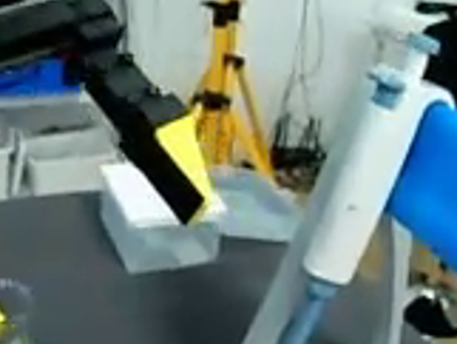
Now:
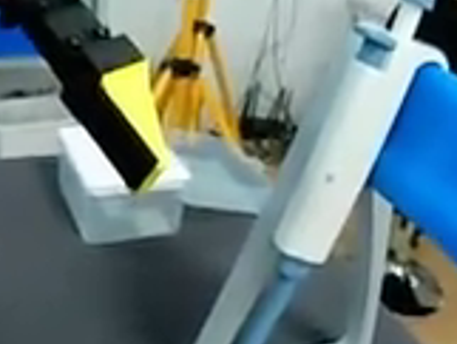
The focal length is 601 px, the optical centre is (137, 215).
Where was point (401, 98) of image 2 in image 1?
[412, 134]
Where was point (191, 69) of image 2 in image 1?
[222, 102]
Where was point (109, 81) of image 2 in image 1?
[162, 133]
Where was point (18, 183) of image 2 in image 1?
[65, 217]
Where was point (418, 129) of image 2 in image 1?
[428, 162]
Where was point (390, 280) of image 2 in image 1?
[420, 302]
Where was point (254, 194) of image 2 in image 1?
[285, 223]
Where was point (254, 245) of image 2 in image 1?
[286, 271]
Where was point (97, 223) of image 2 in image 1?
[140, 253]
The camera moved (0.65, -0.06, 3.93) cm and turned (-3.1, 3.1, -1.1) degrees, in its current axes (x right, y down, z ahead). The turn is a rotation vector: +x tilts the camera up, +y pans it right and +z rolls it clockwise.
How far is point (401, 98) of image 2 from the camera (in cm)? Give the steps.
Match in image 1: (412, 134)
Lens distortion: too large to triangulate
Depth ≈ 26.0 cm
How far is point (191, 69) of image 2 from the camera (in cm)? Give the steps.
Match in image 1: (222, 102)
Lens distortion: small
With the camera's turn undone = (222, 102) rotated by (3.1, -3.1, 1.1) degrees = (192, 70)
Disparity in x = 192 − 191 = 1 px, too small to triangulate
Depth ≈ 181.4 cm
